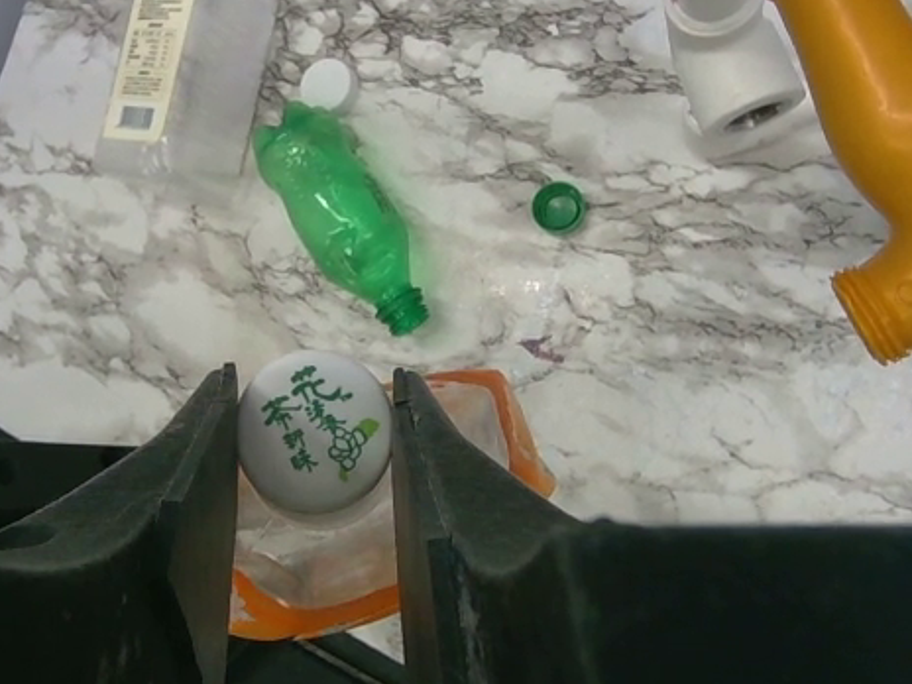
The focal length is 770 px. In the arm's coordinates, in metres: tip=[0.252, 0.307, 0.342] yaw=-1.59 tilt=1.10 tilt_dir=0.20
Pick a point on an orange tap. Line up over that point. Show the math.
Orange tap: at (893, 91)
Where the gripper would land: (325, 393)
Error right in the image ≈ 0.105 m
Error up in the image ≈ 0.053 m
Image right, in the arm's axes = (cos(yaw), sin(yaw)) = (cos(-1.59), sin(-1.59)) = (-0.019, -1.000)
Image up, in the arm's axes = (-sin(yaw), cos(yaw)) = (1.000, -0.019)
Move = error right × image right + error up × image up = 0.105 × (-0.019, -1.000) + 0.053 × (1.000, -0.019) = (0.051, -0.106) m
Goal = tip + move = (0.252, 0.307) + (0.051, -0.106) = (0.303, 0.201) m
Distance to move = √(0.051² + (-0.106)²) = 0.118 m
Lined up before moving (within 0.02 m)? 0.118 ≥ 0.02, so no
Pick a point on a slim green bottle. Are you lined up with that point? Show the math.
Slim green bottle: at (352, 228)
Where the gripper would land: (325, 393)
Error right in the image ≈ -0.115 m (as if seen from straight overhead; perspective puts the point's pixel right of the landing spot)
Error up in the image ≈ 0.114 m
Image right, in the arm's axes = (cos(yaw), sin(yaw)) = (cos(-1.59), sin(-1.59)) = (-0.019, -1.000)
Image up, in the arm's axes = (-sin(yaw), cos(yaw)) = (1.000, -0.019)
Move = error right × image right + error up × image up = -0.115 × (-0.019, -1.000) + 0.114 × (1.000, -0.019) = (0.116, 0.113) m
Goal = tip + move = (0.252, 0.307) + (0.116, 0.113) = (0.368, 0.420) m
Distance to move = √(0.116² + 0.113²) = 0.162 m
Lined up (within 0.02 m)? 0.162 ≥ 0.02, so no
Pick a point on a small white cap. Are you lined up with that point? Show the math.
Small white cap: at (331, 81)
Where the gripper would land: (325, 393)
Error right in the image ≈ -0.146 m
Error up in the image ≈ 0.231 m
Image right, in the arm's axes = (cos(yaw), sin(yaw)) = (cos(-1.59), sin(-1.59)) = (-0.019, -1.000)
Image up, in the arm's axes = (-sin(yaw), cos(yaw)) = (1.000, -0.019)
Move = error right × image right + error up × image up = -0.146 × (-0.019, -1.000) + 0.231 × (1.000, -0.019) = (0.234, 0.142) m
Goal = tip + move = (0.252, 0.307) + (0.234, 0.142) = (0.486, 0.449) m
Distance to move = √(0.234² + 0.142²) = 0.274 m
Lined up (within 0.02 m)? 0.274 ≥ 0.02, so no
